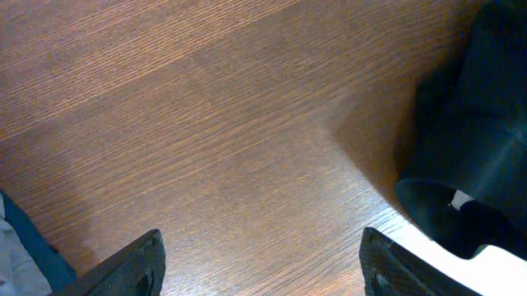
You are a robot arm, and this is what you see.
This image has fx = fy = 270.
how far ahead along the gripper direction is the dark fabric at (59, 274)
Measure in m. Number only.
0.095
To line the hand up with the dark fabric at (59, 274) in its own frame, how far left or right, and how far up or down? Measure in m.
0.187 to the left and 0.138 down
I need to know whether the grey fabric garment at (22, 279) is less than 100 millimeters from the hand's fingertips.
no
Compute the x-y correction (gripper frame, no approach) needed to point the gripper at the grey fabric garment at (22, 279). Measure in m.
0.188 to the left and 0.112 down
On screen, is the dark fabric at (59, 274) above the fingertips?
no
